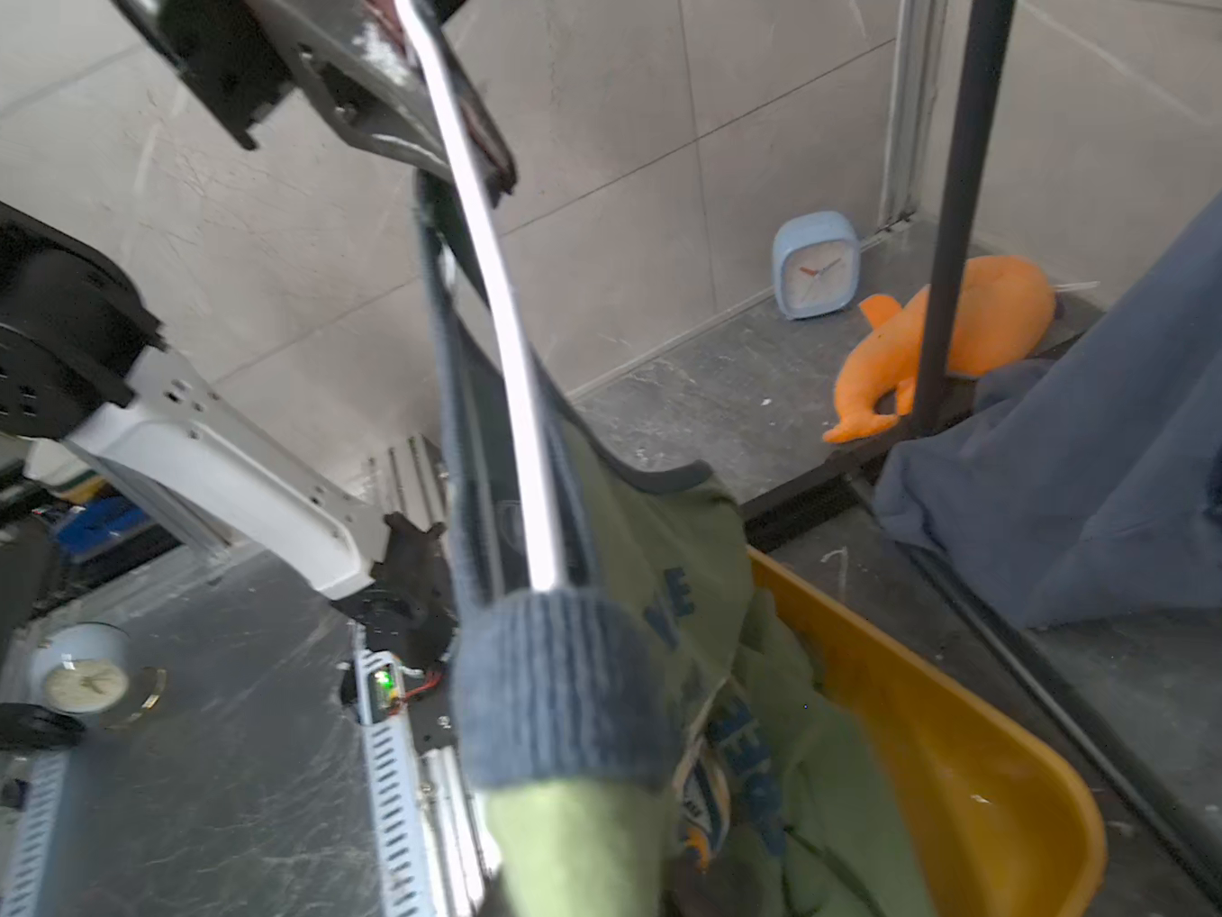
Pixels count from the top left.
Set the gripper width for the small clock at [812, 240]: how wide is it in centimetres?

I'd estimate 9.3 cm.

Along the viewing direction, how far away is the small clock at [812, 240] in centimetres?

About 66.9 cm.

